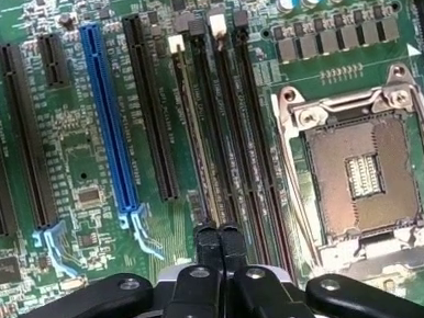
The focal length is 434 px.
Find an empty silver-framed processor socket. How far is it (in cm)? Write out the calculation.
Location: (366, 172)
Edges: (350, 94), (384, 252)
Size in pixels = √((384 - 350)² + (252 - 94)²) = 162 px
Real size ≈ 8.0 cm
Depth = focal length × real size / size in pixels = 434 × 8.0 / 162 = 21.4 cm
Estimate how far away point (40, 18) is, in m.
0.21
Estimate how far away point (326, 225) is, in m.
0.21
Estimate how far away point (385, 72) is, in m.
0.22
